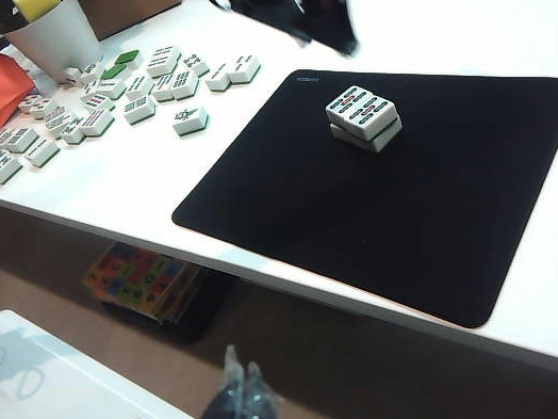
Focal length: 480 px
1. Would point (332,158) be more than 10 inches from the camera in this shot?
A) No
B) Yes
B
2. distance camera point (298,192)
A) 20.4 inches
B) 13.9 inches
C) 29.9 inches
A
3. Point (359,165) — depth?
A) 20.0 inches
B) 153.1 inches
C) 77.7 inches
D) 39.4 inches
A
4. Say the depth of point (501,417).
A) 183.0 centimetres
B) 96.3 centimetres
B
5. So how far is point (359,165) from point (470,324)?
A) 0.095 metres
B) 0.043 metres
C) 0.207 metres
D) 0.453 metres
C
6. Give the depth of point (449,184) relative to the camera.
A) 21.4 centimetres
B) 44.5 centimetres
B
